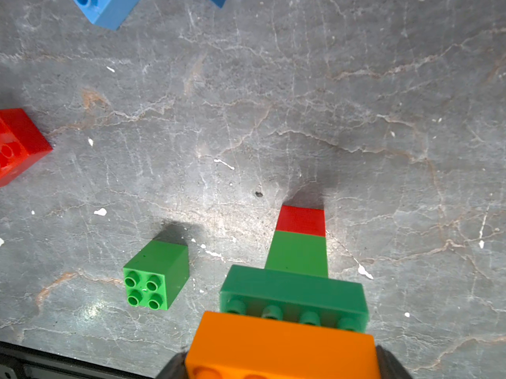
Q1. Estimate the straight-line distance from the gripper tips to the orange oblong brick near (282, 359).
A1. ~0.5 in

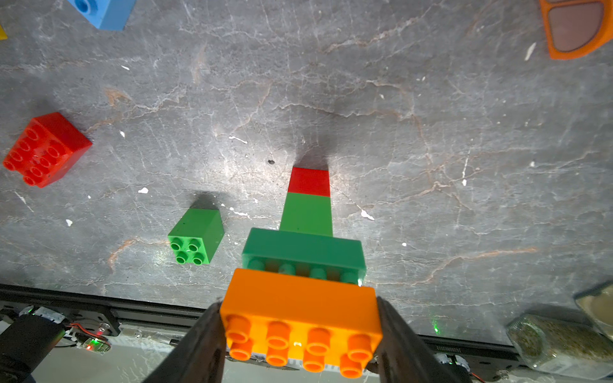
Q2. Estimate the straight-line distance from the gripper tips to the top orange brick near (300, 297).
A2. ~0.5 in

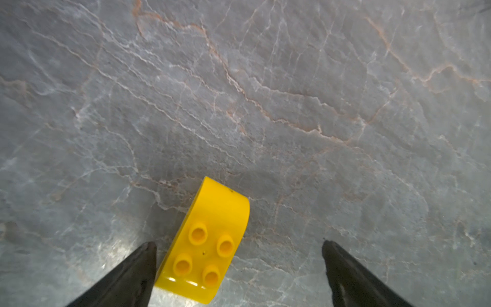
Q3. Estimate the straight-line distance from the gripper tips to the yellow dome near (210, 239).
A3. ~0.7 in

